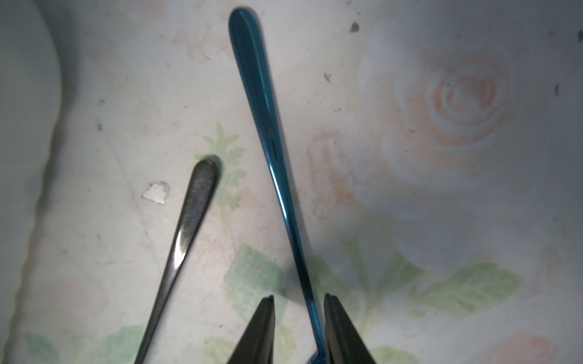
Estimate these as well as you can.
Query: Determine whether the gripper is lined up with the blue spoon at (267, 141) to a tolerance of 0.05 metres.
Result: no
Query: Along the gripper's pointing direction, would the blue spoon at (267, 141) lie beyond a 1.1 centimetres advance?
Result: yes
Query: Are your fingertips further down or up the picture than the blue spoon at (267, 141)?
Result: down
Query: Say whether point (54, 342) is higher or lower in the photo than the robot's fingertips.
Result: lower
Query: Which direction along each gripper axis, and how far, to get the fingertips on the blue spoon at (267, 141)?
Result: 0.012 metres to the left, then 0.064 metres up, then 0.026 metres forward
